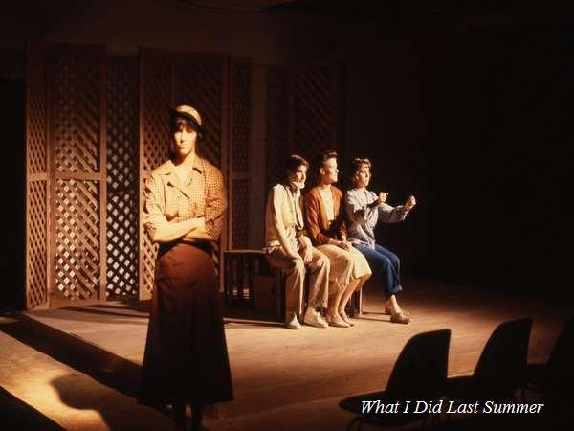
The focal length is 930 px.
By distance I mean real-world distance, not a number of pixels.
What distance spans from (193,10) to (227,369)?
539 cm

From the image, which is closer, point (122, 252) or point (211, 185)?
point (211, 185)

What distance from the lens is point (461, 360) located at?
6.05m

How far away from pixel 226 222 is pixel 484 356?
487cm

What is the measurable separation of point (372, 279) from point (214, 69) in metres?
2.53

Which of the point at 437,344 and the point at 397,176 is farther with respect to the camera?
the point at 397,176

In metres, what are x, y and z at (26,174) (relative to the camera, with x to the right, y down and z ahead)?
(-2.11, -0.33, 7.57)

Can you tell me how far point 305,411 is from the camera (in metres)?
5.20

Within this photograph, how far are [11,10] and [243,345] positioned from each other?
3876 mm

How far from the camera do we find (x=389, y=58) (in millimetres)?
9977

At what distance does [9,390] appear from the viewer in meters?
5.69

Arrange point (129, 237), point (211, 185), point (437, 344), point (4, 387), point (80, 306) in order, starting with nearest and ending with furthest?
point (437, 344) < point (211, 185) < point (4, 387) < point (80, 306) < point (129, 237)

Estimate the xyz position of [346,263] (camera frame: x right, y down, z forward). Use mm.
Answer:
(426, 344, 6660)

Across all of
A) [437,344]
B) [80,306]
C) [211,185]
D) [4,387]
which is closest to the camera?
[437,344]

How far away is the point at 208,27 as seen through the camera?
9.31 metres

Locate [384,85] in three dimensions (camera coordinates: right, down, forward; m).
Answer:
(1.04, -1.40, 10.05)

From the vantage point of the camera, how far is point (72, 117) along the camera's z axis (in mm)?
8133

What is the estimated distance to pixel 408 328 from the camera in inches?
264

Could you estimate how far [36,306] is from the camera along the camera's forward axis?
25.5ft

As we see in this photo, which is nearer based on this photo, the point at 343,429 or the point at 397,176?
the point at 343,429

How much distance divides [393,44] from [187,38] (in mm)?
2243

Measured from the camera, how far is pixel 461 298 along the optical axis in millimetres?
8086

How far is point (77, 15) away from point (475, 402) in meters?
5.71
